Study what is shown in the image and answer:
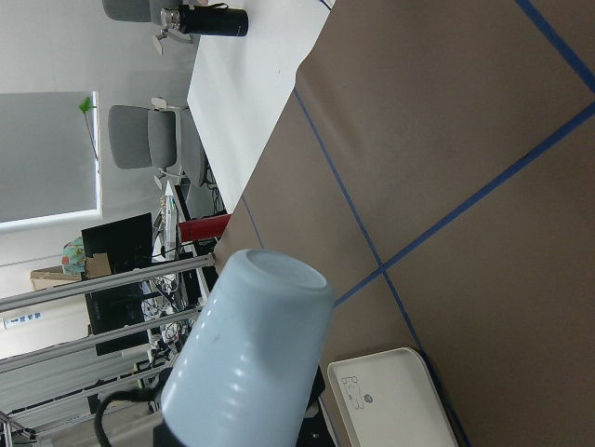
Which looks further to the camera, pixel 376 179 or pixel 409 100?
pixel 376 179

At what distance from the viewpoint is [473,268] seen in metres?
0.559

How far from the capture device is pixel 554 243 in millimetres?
462

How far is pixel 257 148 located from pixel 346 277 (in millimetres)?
610

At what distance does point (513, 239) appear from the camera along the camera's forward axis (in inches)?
19.78

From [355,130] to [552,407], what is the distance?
47.1 centimetres

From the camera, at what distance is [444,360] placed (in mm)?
631

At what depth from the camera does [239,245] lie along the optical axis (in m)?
1.263

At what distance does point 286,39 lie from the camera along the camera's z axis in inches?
41.26

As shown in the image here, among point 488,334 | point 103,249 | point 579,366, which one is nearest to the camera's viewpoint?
point 579,366

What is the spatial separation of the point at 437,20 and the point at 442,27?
12 mm

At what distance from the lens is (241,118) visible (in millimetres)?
1347

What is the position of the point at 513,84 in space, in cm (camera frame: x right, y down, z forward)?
(23.5, -15.1, 47.0)

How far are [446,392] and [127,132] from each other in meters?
2.789

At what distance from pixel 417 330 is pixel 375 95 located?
1.211 feet

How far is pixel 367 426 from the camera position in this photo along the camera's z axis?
83.6cm

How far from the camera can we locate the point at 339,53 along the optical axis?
71.6 cm

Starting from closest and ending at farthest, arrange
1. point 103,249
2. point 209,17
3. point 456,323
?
point 456,323
point 209,17
point 103,249

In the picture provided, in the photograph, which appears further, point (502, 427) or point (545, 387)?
point (502, 427)

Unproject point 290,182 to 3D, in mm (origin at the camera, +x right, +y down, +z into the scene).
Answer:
(-18, -87, 936)

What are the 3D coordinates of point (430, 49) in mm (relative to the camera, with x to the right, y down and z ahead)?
(171, -223, 557)

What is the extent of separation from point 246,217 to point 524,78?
0.829 meters
